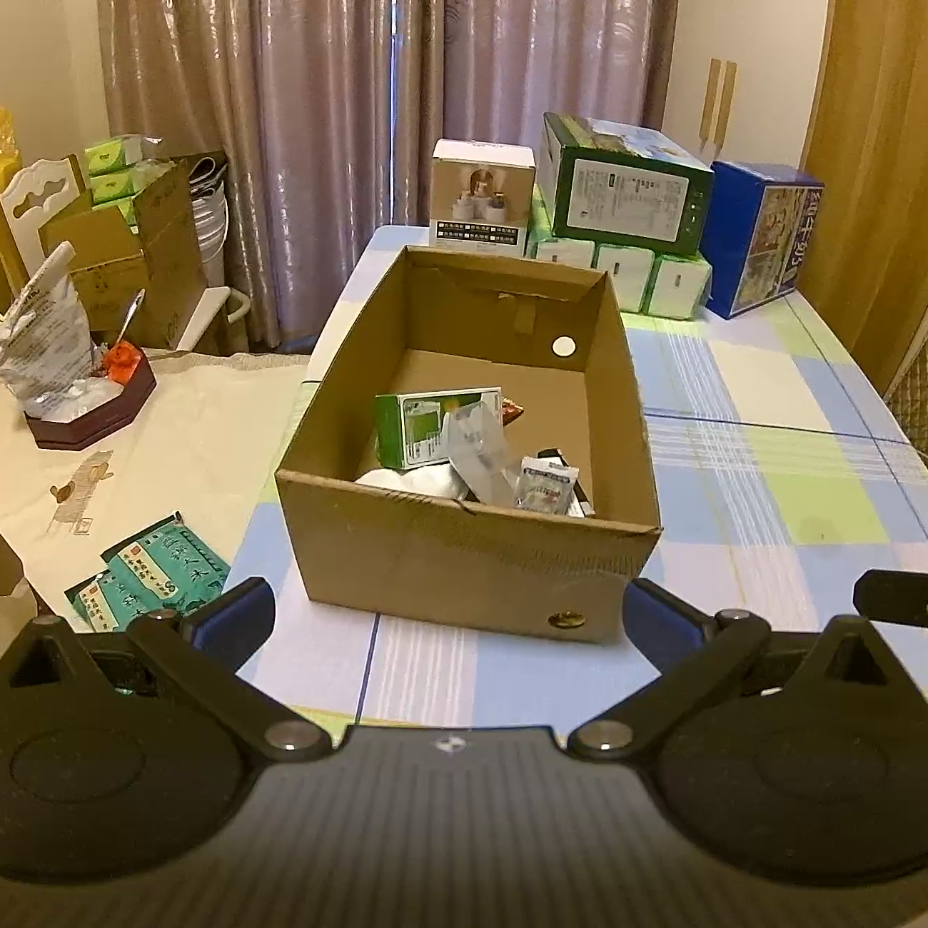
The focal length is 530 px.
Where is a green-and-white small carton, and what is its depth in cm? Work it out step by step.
Position in the image: (410, 420)
Edges: (437, 391), (441, 461)
Span in pixels = √((441 - 437)² + (461 - 391)²) = 70 px
True span ≈ 5.5 cm
Distance = focal length × true span / span in pixels = 530 × 5.5 / 70 = 41.6 cm
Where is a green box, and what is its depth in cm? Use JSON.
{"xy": [612, 182], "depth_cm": 58.6}
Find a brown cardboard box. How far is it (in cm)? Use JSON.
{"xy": [450, 320], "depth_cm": 57.3}
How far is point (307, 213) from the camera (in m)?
1.64
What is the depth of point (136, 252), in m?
0.96
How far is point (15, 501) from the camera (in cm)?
75.3
